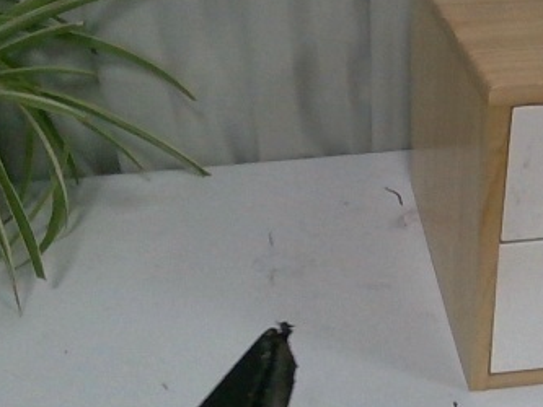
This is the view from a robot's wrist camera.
Q: Identify the one closer to the camera: the surface at (41, 23) or the surface at (488, 315).
A: The surface at (488, 315)
Q: Checking: how far is the surface at (400, 132) from the surface at (488, 315)? Round it. Spell it out.
A: Thirteen inches
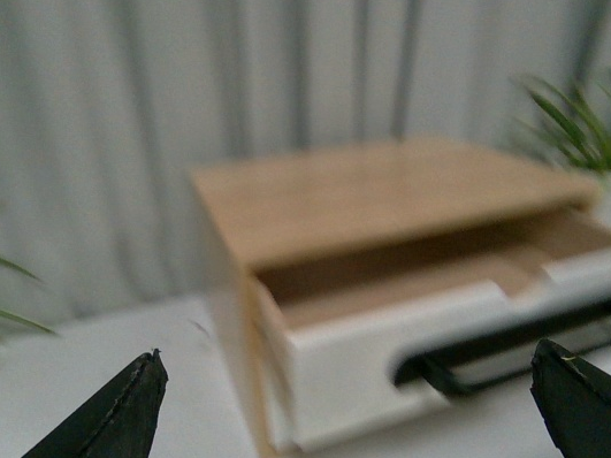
Q: Identify the one closer to the camera: the surface at (374, 343) or the surface at (39, 151).
A: The surface at (374, 343)
Q: Checking: how far is the surface at (213, 138) from the surface at (89, 197)? Round it. Spell it out.
A: Seven inches
